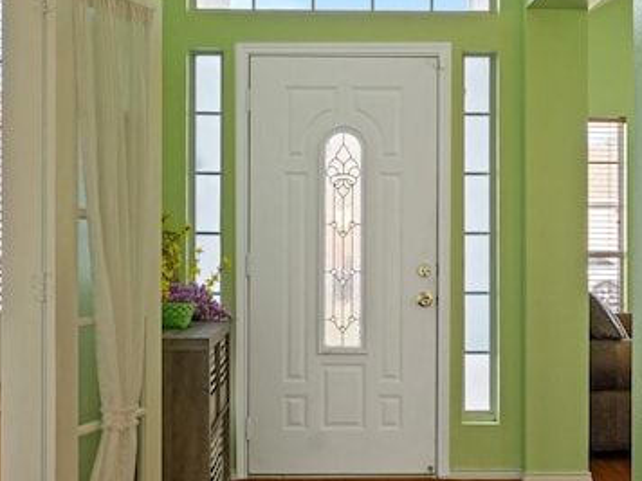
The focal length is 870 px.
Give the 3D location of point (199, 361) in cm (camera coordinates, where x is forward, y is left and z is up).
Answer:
(379, 52, -52)

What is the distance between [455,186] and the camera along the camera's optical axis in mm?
4627

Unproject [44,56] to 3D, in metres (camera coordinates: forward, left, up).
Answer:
(2.91, 0.91, 0.61)

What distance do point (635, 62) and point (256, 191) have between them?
2.26 metres

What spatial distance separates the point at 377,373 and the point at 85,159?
84.7 inches

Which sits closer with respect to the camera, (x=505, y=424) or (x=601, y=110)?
(x=505, y=424)

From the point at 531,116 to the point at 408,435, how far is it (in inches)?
70.7

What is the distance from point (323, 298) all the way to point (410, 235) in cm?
57

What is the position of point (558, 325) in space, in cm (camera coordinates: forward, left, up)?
(455, -124, -44)

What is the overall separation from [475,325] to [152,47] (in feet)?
7.57

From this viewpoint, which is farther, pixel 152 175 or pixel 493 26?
pixel 493 26

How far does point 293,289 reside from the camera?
4.63 metres

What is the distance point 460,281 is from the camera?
464 cm

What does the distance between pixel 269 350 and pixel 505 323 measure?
1.26m

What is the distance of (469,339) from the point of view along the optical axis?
4725mm

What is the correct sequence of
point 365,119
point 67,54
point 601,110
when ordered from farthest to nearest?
point 601,110 > point 365,119 > point 67,54

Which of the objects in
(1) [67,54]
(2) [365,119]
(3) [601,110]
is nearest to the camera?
(1) [67,54]

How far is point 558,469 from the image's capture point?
4.55 m

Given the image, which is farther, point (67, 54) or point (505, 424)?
point (505, 424)

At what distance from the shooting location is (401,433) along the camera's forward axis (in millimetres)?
4627

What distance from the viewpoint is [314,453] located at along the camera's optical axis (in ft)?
15.2

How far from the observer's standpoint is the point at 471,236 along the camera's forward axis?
4705mm

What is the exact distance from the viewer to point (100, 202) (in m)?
3.15
